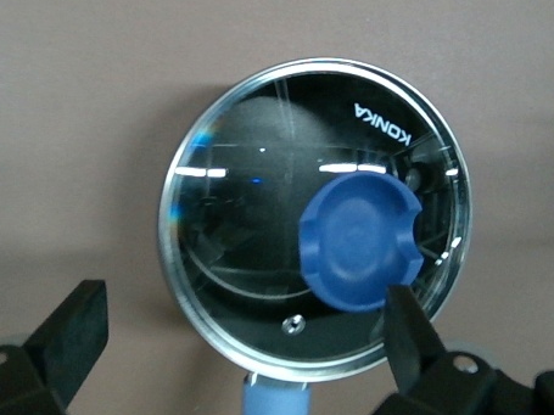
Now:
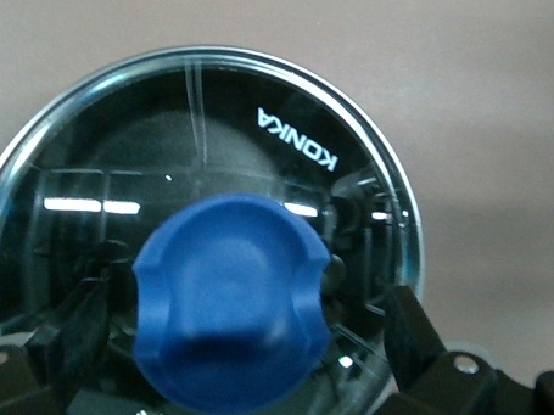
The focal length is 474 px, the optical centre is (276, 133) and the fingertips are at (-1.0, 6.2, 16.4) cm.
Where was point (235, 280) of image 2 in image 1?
[358, 226]
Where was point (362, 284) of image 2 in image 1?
[431, 223]
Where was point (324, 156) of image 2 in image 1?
[402, 135]
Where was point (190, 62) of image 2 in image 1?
[303, 71]
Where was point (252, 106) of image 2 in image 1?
[350, 102]
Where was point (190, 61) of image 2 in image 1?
[303, 70]
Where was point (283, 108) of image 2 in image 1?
[372, 102]
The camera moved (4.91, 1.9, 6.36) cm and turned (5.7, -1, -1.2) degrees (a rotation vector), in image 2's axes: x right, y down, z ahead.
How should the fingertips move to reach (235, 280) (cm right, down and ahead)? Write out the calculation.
In image 1: (358, 226)
Lens distortion: small
Corrected for the turn = (358, 226) rotated by (-5.7, 1, 1.2) degrees = (366, 278)
Shift in x = 366 - 235 = 131 px
Pixels from centre = 366 - 276 = 90 px
Depth = (focal length × move right - pixels from centre × move ahead) / shift = (474 × 4.91 - 90 × 6.36) / 131 = (2327.34 - 572.4) / 131 = 1754.94 / 131 = 13.4 cm
Right of the camera = (x - centre x) × depth / focal length = (235 - 276) × 13.4 / 474 = -1.2 cm
Down from the camera = (y - centre y) × depth / focal length = (280 - 133) × 13.4 / 474 = 4.2 cm
From the fingertips = (right, down, depth) - fingertips = (-1.2, 4.2, 13.4) - (-1.0, 6.2, 16.4) = (-0.2, -2.0, -3.0) cm
Would closing now pinch that exact spot? no
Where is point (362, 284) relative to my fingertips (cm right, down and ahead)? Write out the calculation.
In image 1: (431, 223)
Lens distortion: small
Corrected for the turn = (431, 223) rotated by (-5.7, 1, 1.2) degrees = (442, 277)
Shift in x = 442 - 362 = 80 px
Pixels from centre = 442 - 276 = 166 px
Depth = (focal length × move right - pixels from centre × move ahead) / shift = (474 × 4.91 - 166 × 6.36) / 80 = (2327.34 - 1055.76) / 80 = 1271.58 / 80 = 15.9 cm
Right of the camera = (x - centre x) × depth / focal length = (362 - 276) × 15.9 / 474 = 2.9 cm
Down from the camera = (y - centre y) × depth / focal length = (284 - 133) × 15.9 / 474 = 5.1 cm
From the fingertips = (right, down, depth) - fingertips = (2.9, 5.1, 15.9) - (-1.0, 6.2, 16.4) = (3.9, -1.1, -0.5) cm
Would closing now pinch that exact spot? maybe
